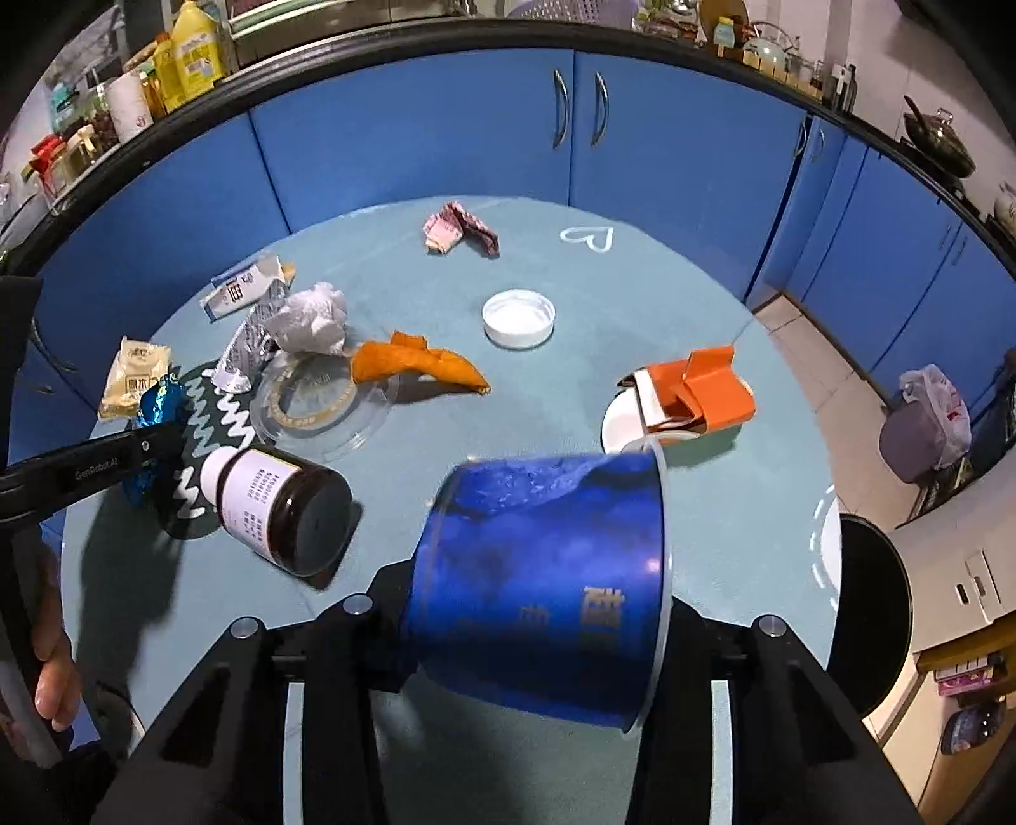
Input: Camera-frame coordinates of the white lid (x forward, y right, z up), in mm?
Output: [214, 6, 64]
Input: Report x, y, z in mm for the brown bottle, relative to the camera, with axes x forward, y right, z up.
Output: [117, -79, -24]
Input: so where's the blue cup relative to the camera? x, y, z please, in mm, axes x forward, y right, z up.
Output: [79, 8, -18]
